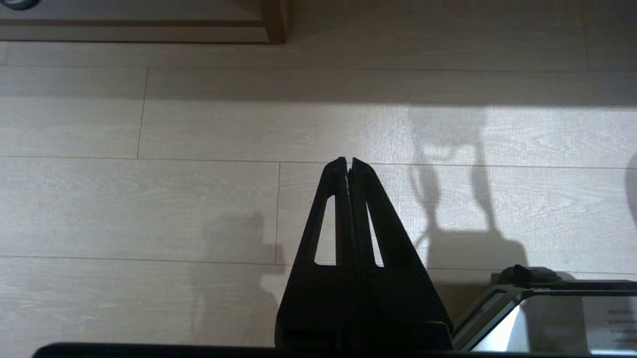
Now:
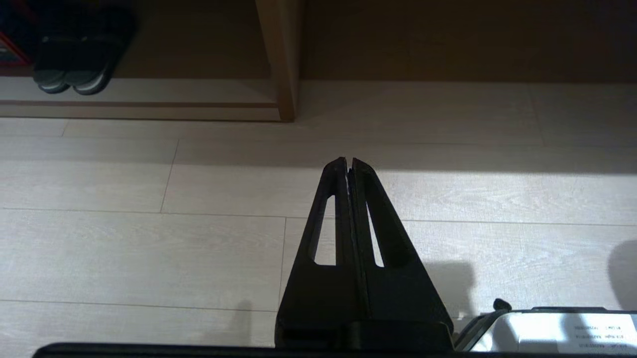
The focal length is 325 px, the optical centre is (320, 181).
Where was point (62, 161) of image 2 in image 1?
[13, 97]
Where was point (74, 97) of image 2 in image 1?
[5, 13]
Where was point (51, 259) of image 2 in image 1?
[24, 212]
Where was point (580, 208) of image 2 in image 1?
[616, 149]
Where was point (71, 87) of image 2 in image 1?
out of view
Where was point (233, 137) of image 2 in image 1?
[212, 65]
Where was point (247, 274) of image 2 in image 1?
[240, 225]
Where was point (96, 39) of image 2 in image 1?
out of view
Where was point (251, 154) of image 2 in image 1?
[236, 86]
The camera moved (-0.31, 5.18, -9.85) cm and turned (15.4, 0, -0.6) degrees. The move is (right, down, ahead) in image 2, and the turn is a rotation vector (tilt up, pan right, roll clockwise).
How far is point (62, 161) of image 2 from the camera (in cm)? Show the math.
Same point in image 1: (13, 97)
Lens distortion: small
With the camera's turn undone = (13, 97) rotated by (-15.4, 0, 0.6) degrees = (24, 183)
Disparity in x = 24 − 62 = -38 px
Pixels from centre = 24 − 320 = -296 px
Depth = (focal length × move right − pixels from centre × move ahead) ÷ disparity = (325 × (-0.31) − (-296) × (-9.85)) ÷ (-38) = (-100.75 − 2915.6) ÷ (-38) = -3016.35 ÷ (-38) = 79.4 cm
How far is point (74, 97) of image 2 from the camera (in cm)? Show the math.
Same point in image 1: (5, 13)
Lens distortion: small
With the camera's turn undone = (5, 13) rotated by (-15.4, 0, 0.6) degrees = (36, 109)
Disparity in x = 36 − 74 = -38 px
Pixels from centre = 36 − 320 = -284 px
Depth = (focal length × move right − pixels from centre × move ahead) ÷ disparity = (325 × (-0.31) − (-284) × (-9.85)) ÷ (-38) = (-100.75 − 2797.4) ÷ (-38) = -2898.15 ÷ (-38) = 76.3 cm
